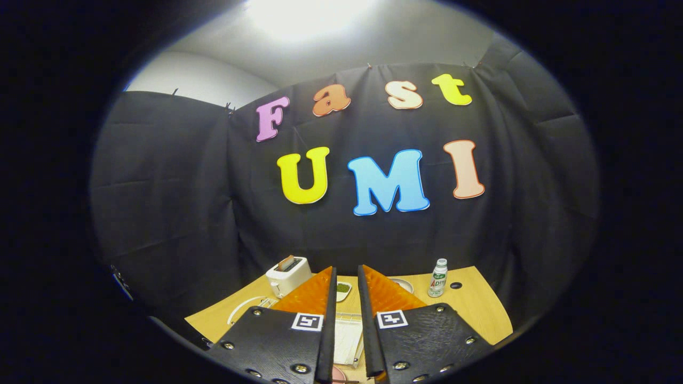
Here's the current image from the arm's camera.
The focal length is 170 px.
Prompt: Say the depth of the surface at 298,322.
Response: Estimated at 5.9cm.

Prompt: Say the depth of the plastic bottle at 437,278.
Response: Estimated at 49.0cm.

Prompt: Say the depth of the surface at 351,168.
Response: Estimated at 81.6cm.

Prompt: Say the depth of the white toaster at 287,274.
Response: Estimated at 59.5cm.

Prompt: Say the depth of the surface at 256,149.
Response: Estimated at 95.2cm.

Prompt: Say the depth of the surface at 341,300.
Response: Estimated at 59.2cm.

